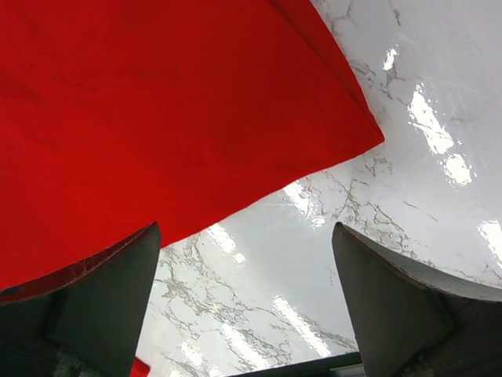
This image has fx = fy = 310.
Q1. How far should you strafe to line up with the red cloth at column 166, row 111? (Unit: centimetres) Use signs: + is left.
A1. +4.7

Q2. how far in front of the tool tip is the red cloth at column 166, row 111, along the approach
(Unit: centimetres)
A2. 7.4

